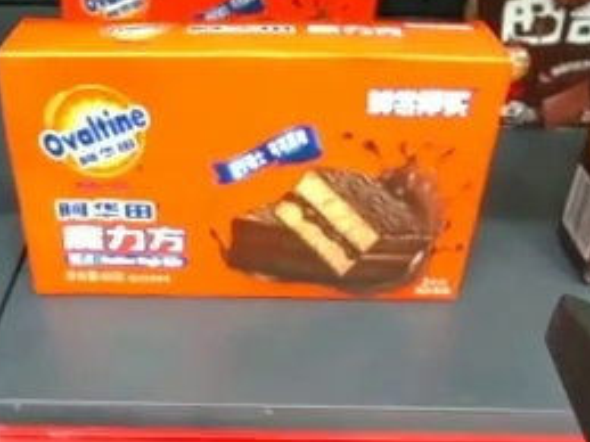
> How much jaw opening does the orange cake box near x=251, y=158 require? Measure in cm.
9.7 cm
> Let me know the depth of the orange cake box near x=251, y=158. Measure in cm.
25.7 cm
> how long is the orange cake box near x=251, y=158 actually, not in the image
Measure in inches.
6.6 in
